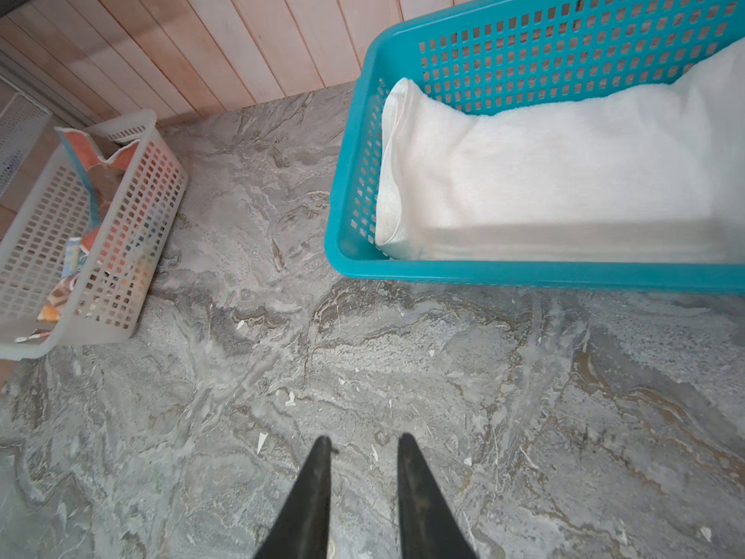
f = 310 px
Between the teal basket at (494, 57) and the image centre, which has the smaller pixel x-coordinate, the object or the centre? the centre
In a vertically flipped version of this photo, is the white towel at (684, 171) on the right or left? right
